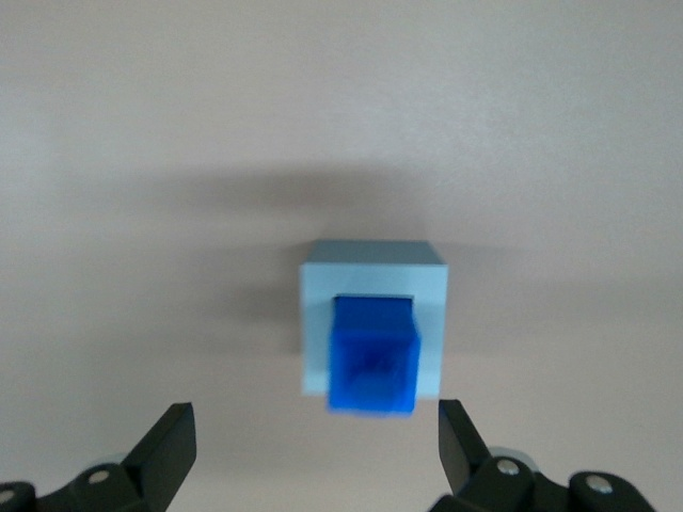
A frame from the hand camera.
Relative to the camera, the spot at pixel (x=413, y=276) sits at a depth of 25.6 centimeters.
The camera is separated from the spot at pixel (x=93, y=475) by 9.5 centimeters.
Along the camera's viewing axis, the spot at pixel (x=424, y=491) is 38.3 centimeters out.
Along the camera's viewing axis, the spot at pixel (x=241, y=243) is 33.4 centimeters out.
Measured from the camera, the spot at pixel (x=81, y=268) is 34.4 centimeters away.
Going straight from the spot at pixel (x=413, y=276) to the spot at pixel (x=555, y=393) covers 20.2 centimeters.
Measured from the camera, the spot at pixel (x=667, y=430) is 36.0 centimeters away.
